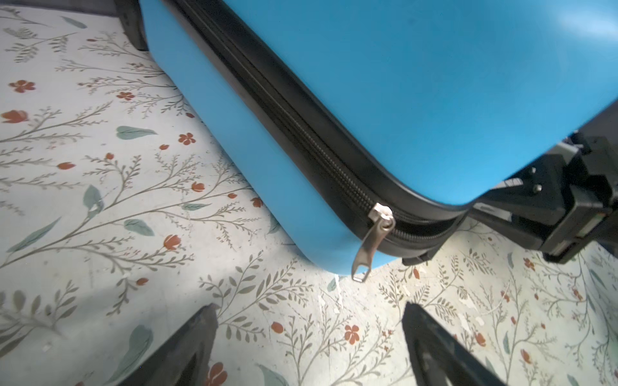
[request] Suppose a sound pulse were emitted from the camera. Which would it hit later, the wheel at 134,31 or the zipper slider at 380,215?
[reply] The wheel
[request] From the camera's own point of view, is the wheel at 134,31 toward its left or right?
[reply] Left
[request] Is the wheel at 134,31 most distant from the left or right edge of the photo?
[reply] Right
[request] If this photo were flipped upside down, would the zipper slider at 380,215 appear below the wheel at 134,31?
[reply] No
